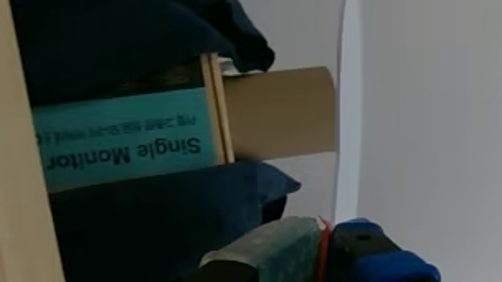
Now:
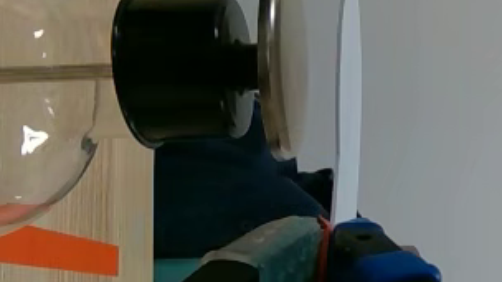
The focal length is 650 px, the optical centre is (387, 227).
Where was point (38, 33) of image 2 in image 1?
out of view
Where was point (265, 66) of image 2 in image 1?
moved
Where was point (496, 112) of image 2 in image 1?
out of view
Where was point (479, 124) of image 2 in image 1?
out of view
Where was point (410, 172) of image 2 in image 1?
out of view
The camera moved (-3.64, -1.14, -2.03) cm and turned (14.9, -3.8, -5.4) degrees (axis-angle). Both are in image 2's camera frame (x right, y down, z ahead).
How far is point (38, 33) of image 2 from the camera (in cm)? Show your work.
Same point in image 1: out of view, so can't triangulate
Depth by eye ≈ 15.1 cm
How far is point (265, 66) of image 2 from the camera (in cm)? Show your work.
Same point in image 1: it moved, so can't triangulate
Depth by eye ≈ 14.4 cm
